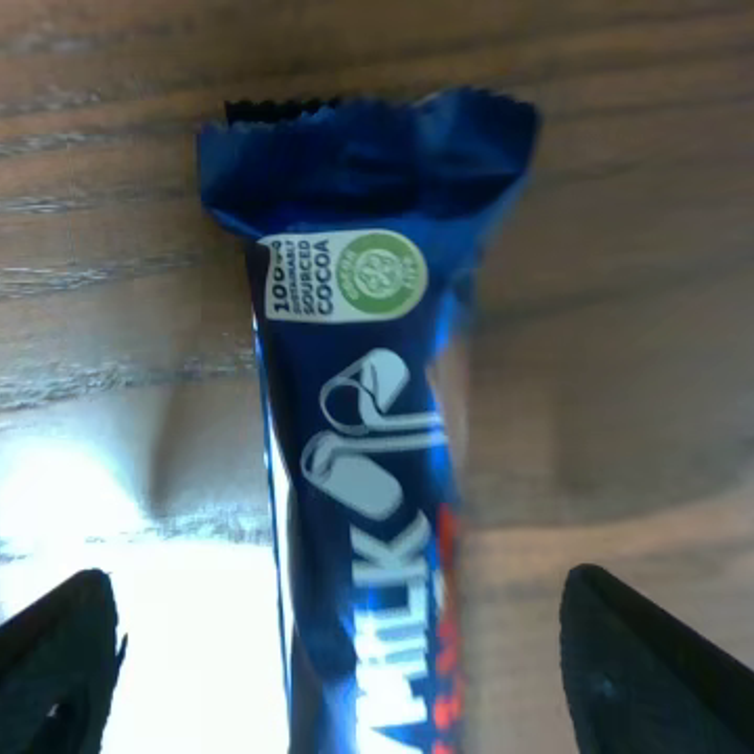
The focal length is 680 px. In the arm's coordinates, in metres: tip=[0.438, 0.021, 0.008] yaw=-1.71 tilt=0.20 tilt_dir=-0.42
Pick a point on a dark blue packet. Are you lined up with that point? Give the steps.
Dark blue packet: at (365, 187)
Spot straight below the gripper: (327, 623)
Error right in the image ≈ 0.004 m
Error up in the image ≈ 0.059 m
Image right, in the arm's axes = (cos(yaw), sin(yaw)) = (cos(-1.71), sin(-1.71)) = (-0.139, -0.990)
Image up, in the arm's axes = (-sin(yaw), cos(yaw)) = (0.990, -0.139)
Move = error right × image right + error up × image up = 0.004 × (-0.139, -0.990) + 0.059 × (0.990, -0.139) = (0.058, -0.012) m
New position = tip + move = (0.438, 0.021) + (0.058, -0.012) = (0.496, 0.009) m
Distance to move = √(0.058² + (-0.012)²) = 0.059 m
Lined up (within 0.02 m)? 0.059 ≥ 0.02, so no
